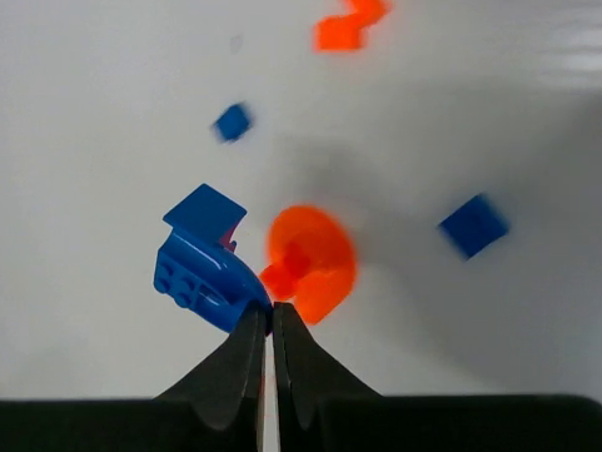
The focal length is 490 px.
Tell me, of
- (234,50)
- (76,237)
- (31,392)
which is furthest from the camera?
(31,392)

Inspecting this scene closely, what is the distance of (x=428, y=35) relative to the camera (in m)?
0.156

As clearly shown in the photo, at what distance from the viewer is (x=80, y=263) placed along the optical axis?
0.341 metres

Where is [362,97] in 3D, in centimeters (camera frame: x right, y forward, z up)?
(2.1, 17.6, 4.5)

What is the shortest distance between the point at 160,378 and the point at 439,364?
204 millimetres

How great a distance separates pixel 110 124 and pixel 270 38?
0.123m

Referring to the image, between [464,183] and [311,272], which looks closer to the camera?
[464,183]

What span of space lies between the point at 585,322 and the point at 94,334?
0.326 m

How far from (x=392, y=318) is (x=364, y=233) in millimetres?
36

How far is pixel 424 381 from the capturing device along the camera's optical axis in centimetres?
19.7

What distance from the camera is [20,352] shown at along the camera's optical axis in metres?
0.480

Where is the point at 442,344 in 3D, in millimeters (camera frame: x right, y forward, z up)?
(53, 187, -45)

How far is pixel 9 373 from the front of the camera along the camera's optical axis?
1.731 feet

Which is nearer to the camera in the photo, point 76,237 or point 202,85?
point 202,85

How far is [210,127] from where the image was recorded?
0.733 feet

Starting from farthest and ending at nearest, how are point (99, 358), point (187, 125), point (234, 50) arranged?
point (99, 358), point (187, 125), point (234, 50)

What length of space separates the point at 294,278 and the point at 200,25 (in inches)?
4.50

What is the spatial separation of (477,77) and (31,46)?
267mm

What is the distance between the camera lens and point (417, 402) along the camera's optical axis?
3.4cm

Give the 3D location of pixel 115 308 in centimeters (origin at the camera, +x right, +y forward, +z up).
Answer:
(-12.7, 33.1, -5.7)

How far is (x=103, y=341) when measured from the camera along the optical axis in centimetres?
35.7

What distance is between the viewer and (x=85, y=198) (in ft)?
1.013

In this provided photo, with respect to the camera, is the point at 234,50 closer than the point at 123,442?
No
